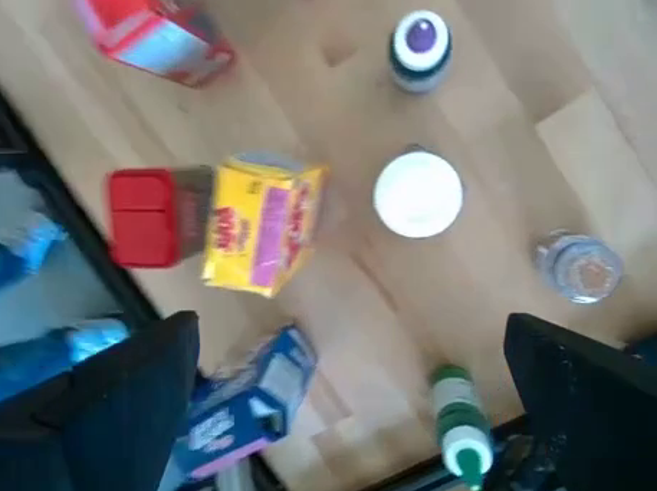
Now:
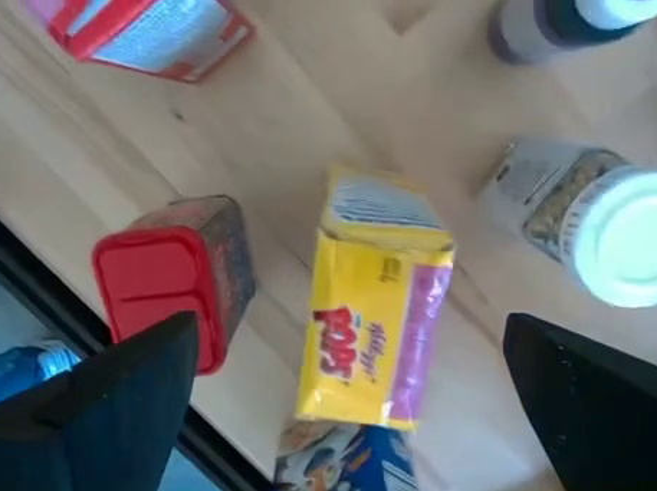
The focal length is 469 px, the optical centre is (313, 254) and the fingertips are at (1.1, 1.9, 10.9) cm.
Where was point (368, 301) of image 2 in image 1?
[241, 205]
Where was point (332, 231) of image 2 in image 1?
[228, 164]
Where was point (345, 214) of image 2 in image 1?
[240, 158]
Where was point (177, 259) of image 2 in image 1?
[155, 188]
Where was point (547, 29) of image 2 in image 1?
[394, 68]
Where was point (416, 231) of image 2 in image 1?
[275, 170]
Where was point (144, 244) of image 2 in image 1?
[137, 176]
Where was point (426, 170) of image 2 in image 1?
[344, 162]
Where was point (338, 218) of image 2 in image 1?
[235, 159]
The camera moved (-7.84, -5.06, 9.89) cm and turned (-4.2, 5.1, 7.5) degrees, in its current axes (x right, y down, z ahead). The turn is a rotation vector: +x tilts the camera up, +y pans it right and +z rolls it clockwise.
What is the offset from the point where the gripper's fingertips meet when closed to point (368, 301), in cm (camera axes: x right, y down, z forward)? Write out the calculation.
In image 1: (241, 205)
Lens distortion: small
With the camera's turn undone = (241, 205) rotated by (4.2, -5.1, -7.5) degrees = (188, 182)
Disparity in x = 188 − 368 = -180 px
Pixels from centre = 188 − 313 = -125 px
Depth = (focal length × move right − pixels from centre × move ahead) ÷ disparity = (469 × (-7.84) − (-125) × 9.89) ÷ (-180) = (-3676.96 − (-1236.25)) ÷ (-180) = -2440.71 ÷ (-180) = 13.6 cm
Right of the camera = (x − centre x) × depth ÷ focal length = (368 − 313) × 13.6 ÷ 469 = 1.6 cm
Down from the camera = (y − centre y) × depth ÷ focal length = (301 − 254) × 13.6 ÷ 469 = 1.4 cm
From the fingertips = (right, down, depth) − fingertips = (1.6, 1.4, 13.6) − (1.1, 1.9, 10.9) = (0.5, -0.5, 2.7) cm
Would the fingertips close on that exact spot? no
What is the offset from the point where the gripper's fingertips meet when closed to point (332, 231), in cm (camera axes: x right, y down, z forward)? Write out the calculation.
In image 1: (228, 164)
Lens distortion: small
With the camera's turn undone = (228, 164) rotated by (4.2, -5.1, -7.5) degrees = (169, 141)
Disparity in x = 169 − 332 = -163 px
Pixels from centre = 169 − 313 = -144 px
Depth = (focal length × move right − pixels from centre × move ahead) ÷ disparity = (469 × (-7.84) − (-144) × 9.89) ÷ (-163) = (-3676.96 − (-1424.16)) ÷ (-163) = -2252.8 ÷ (-163) = 13.8 cm
Right of the camera = (x − centre x) × depth ÷ focal length = (332 − 313) × 13.8 ÷ 469 = 0.6 cm
Down from the camera = (y − centre y) × depth ÷ focal length = (231 − 254) × 13.8 ÷ 469 = -0.7 cm
From the fingertips = (right, down, depth) − fingertips = (0.6, -0.7, 13.8) − (1.1, 1.9, 10.9) = (-0.5, -2.6, 2.9) cm
Would the fingertips close on that exact spot? no
